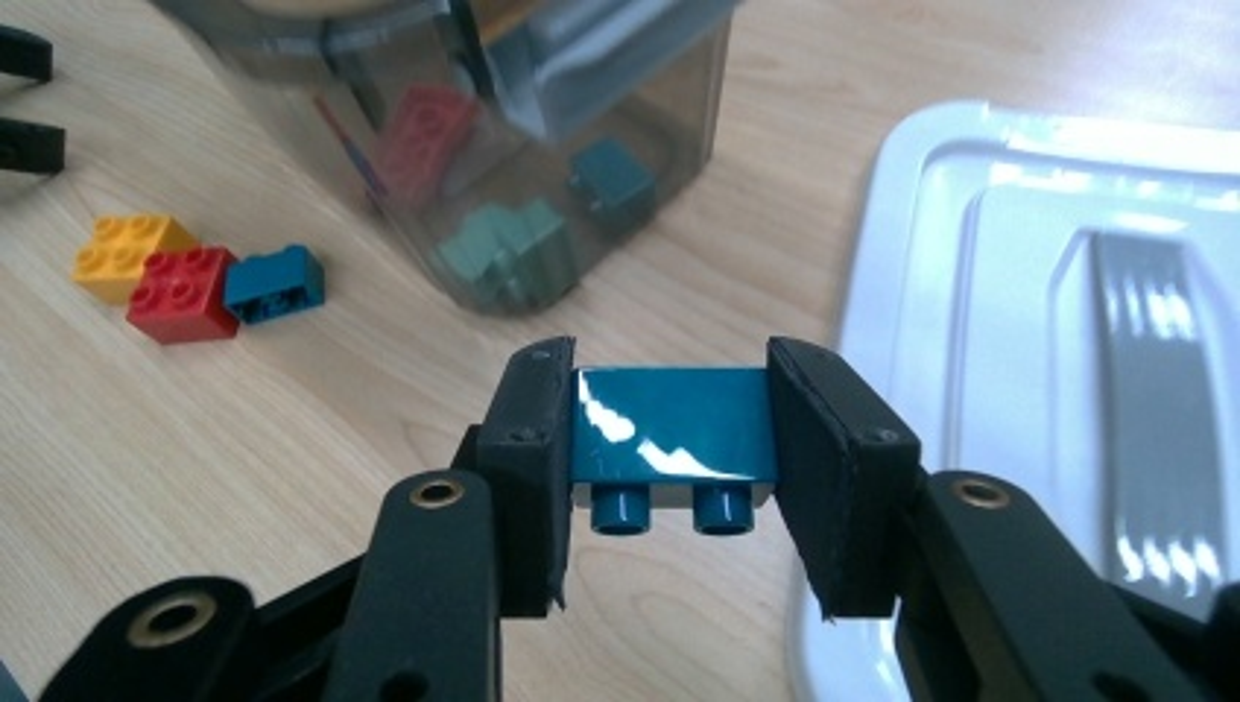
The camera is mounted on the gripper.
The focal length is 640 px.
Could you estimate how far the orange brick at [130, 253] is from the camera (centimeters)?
approximately 24.5 cm
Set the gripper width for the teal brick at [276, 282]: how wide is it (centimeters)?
approximately 2.3 cm
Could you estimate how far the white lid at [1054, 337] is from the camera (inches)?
approximately 7.9 in
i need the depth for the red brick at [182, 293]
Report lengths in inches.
approximately 9.2 in
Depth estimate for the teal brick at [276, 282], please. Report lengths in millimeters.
approximately 237 mm
